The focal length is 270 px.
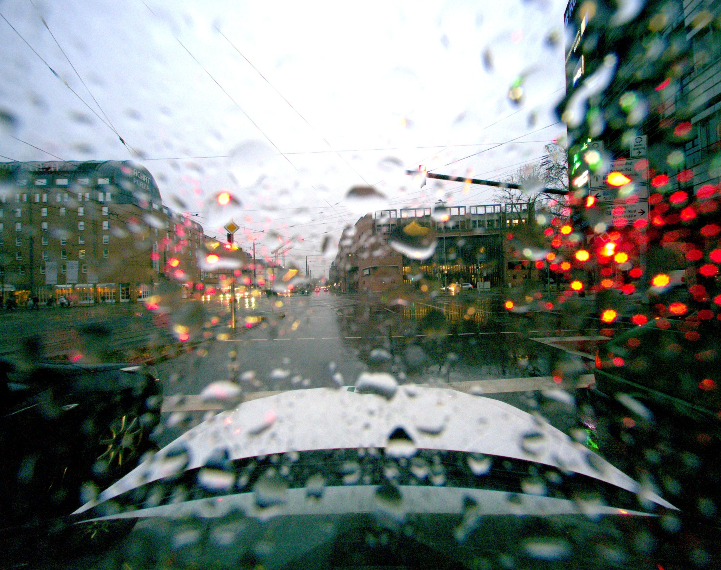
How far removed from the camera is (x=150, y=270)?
58.1m

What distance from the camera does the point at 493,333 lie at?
8302mm

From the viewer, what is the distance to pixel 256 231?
10.9 m

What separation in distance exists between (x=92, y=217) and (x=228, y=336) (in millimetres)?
67310

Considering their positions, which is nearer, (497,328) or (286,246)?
(497,328)

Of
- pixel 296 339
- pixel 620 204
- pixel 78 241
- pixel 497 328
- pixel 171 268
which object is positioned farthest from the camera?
pixel 171 268

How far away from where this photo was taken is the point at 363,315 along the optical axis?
1411 centimetres

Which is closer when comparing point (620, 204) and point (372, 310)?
point (620, 204)

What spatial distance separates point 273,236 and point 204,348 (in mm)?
5599

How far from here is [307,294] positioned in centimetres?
5757

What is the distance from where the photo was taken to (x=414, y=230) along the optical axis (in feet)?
218

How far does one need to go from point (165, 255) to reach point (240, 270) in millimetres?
68442

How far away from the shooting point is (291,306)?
56.5m

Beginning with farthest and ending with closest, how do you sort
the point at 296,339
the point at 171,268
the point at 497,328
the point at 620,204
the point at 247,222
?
the point at 171,268 → the point at 620,204 → the point at 247,222 → the point at 497,328 → the point at 296,339

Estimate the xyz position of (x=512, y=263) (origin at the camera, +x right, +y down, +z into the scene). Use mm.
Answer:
(41346, -5393, 76065)

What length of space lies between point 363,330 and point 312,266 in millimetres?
50110

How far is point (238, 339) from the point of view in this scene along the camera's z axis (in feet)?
26.0

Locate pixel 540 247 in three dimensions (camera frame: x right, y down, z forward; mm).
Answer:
(8752, -1773, 13497)

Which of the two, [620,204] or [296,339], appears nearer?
[296,339]

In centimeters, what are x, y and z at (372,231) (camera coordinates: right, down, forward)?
(171, -1268, 6706)

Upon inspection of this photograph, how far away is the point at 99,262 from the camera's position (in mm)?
52525

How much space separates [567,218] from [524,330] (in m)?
7.76

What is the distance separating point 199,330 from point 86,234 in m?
64.3
